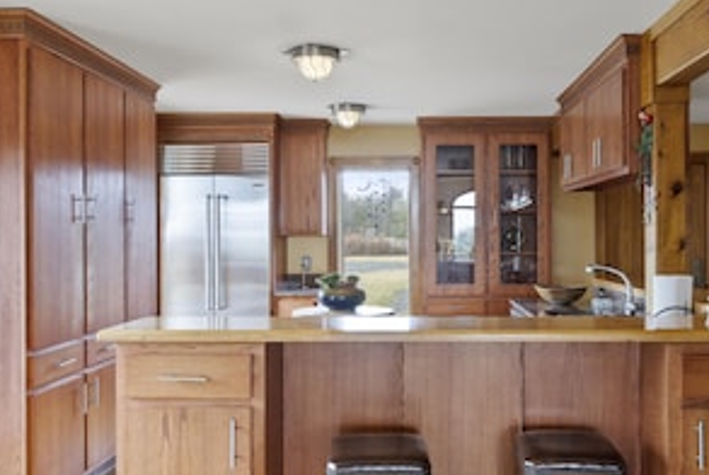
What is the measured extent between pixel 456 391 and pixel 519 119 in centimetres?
383

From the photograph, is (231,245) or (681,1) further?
(231,245)

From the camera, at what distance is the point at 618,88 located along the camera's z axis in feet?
12.0

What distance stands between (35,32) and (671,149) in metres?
3.03

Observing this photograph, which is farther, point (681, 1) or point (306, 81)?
point (306, 81)

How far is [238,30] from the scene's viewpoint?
3.56 meters

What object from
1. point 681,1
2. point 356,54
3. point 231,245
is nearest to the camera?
point 681,1

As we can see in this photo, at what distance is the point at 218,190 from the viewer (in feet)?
19.1

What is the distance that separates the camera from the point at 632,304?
4.14 meters

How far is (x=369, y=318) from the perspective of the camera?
110 inches

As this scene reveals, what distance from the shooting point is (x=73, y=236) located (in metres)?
3.78

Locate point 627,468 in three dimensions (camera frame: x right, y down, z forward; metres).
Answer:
(0.93, 0.78, 2.33)

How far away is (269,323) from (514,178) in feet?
12.5

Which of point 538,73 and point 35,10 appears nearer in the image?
point 35,10

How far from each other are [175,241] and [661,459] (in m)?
4.29

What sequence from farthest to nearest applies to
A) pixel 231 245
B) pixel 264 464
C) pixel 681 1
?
pixel 231 245, pixel 681 1, pixel 264 464

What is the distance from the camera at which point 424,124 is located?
5.98 metres

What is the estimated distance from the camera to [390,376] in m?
2.64

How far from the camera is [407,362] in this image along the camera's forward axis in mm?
2630

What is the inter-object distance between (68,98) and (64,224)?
0.65 m

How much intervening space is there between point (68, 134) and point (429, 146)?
10.1 ft

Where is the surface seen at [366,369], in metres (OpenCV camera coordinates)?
(0.05, 0.49, 2.64)

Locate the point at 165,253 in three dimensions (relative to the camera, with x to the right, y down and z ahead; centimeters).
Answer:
(-148, 12, 577)
